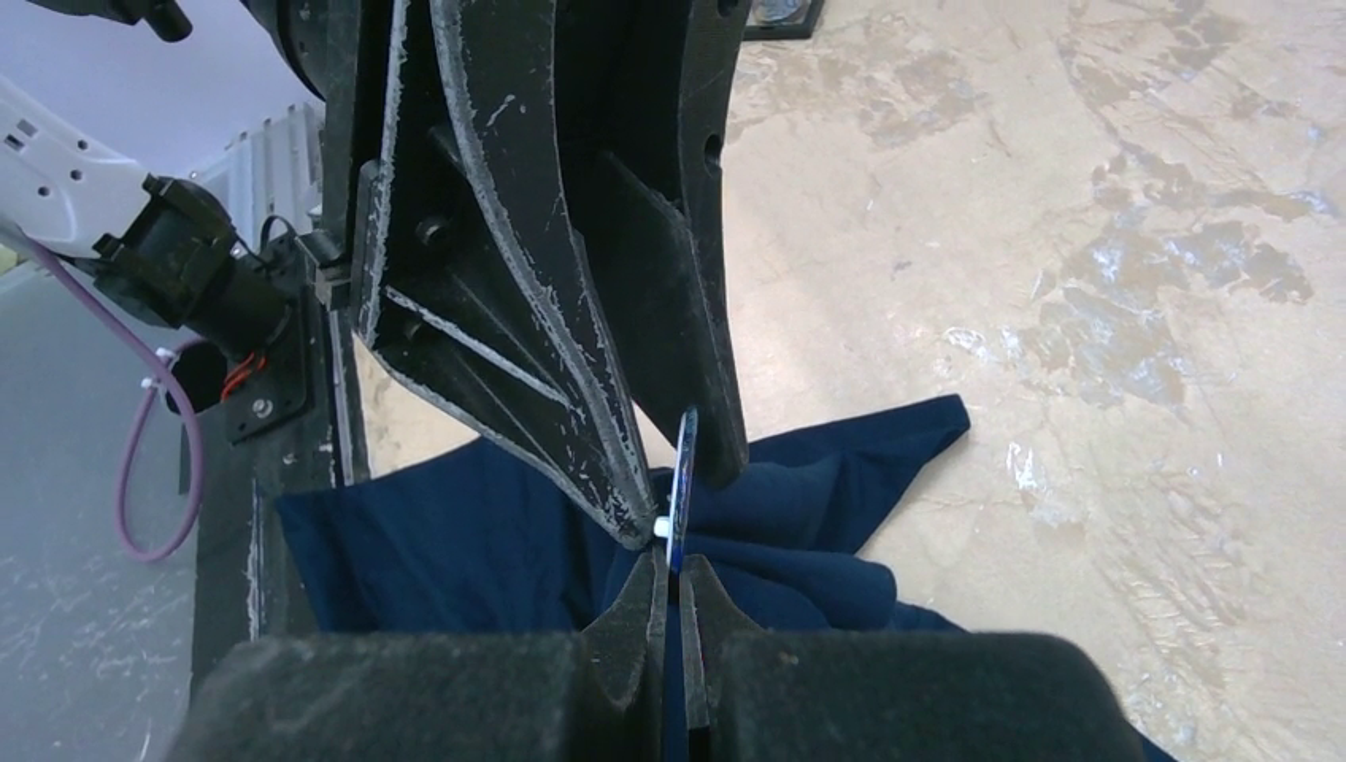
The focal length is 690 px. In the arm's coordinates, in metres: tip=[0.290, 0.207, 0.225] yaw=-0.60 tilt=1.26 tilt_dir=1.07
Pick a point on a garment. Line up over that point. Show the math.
Garment: pixel (451, 546)
Where the gripper would land: (810, 673)
Error right in the picture ≈ -0.203 m
Error up in the picture ≈ 0.078 m
Picture right, in the arm's axes = (cos(yaw), sin(yaw)) = (cos(-0.60), sin(-0.60)) = (0.825, -0.565)
Picture up, in the arm's axes = (-sin(yaw), cos(yaw)) = (0.565, 0.825)
Move = error right · picture right + error up · picture up = -0.203 · (0.825, -0.565) + 0.078 · (0.565, 0.825) = (-0.123, 0.179) m
Target = tip + move = (0.290, 0.207) + (-0.123, 0.179) = (0.167, 0.386) m
Distance to move = √((-0.123)² + 0.179²) = 0.217 m
Lined up already (within 0.02 m)? 0.217 ≥ 0.02, so no
